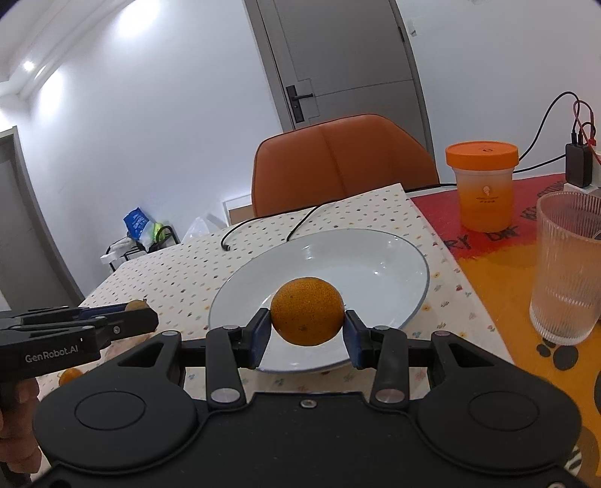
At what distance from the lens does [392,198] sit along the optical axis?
0.50 meters

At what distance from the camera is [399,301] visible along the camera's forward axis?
23.2 centimetres

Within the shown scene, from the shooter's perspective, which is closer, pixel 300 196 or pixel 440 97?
pixel 300 196

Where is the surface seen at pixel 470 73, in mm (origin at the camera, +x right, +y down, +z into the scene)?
(665, -725, 850)

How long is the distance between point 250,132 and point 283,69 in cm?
45.2

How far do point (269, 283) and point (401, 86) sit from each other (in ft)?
5.39

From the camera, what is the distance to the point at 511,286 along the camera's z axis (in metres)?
0.23

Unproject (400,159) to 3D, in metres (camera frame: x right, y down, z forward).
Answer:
(0.239, -0.233, 0.683)

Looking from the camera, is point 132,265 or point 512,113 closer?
point 132,265

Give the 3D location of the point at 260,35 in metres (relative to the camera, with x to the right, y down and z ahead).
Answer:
(-0.298, -1.304, 1.338)

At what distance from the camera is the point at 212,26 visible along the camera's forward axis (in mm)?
1307

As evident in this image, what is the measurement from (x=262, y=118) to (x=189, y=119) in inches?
19.99

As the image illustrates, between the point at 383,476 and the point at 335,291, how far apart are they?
10.2cm

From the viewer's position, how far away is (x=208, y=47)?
4.518 feet

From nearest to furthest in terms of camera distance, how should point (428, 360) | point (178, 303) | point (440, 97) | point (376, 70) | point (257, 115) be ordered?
point (428, 360), point (178, 303), point (440, 97), point (376, 70), point (257, 115)

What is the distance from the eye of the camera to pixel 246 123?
5.310 ft

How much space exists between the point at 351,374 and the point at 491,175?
0.28 metres

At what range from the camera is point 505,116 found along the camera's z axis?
0.74 meters

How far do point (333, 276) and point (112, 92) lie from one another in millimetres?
2275

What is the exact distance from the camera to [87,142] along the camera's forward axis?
1.66 metres

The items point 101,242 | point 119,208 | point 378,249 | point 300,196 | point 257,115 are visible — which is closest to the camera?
point 378,249

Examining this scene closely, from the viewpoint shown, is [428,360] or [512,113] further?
[512,113]

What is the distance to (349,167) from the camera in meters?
0.71
